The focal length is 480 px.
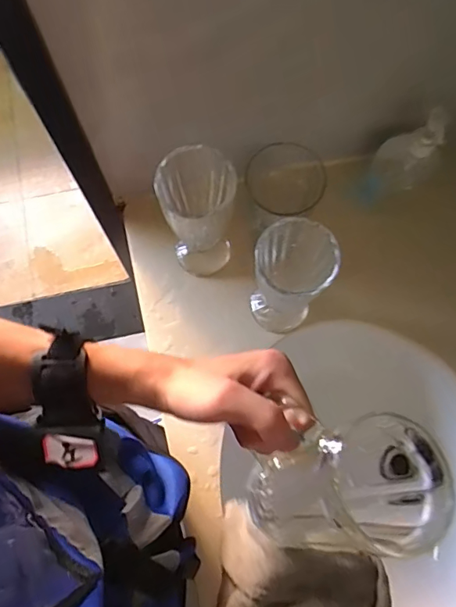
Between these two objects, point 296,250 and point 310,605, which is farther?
point 296,250

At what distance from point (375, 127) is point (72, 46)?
364 millimetres

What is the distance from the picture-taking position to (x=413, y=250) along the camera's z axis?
0.648m

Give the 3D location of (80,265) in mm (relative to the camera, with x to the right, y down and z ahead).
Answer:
(-445, -115, 1448)

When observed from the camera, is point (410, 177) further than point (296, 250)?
Yes

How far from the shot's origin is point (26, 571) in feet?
0.773

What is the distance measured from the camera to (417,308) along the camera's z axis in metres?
0.647

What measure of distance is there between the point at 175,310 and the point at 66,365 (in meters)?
0.306

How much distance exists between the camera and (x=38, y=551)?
253 mm

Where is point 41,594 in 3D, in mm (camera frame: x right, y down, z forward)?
(-90, 141, 230)

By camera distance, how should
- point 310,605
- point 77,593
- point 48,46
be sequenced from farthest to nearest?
point 48,46 → point 310,605 → point 77,593

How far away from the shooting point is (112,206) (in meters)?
0.642

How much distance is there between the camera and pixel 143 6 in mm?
395

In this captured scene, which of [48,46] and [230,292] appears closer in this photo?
[48,46]

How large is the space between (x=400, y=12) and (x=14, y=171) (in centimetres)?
138.7

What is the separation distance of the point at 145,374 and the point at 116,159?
0.321 metres

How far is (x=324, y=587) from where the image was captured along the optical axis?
38.2 cm

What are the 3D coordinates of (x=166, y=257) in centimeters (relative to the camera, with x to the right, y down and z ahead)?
(-8.3, -6.2, 64.4)

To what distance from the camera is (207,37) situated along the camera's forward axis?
1.437 ft

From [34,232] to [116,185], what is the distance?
1001mm

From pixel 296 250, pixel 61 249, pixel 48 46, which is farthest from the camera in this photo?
pixel 61 249

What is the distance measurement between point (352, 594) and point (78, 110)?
503 mm

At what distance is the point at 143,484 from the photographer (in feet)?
1.454
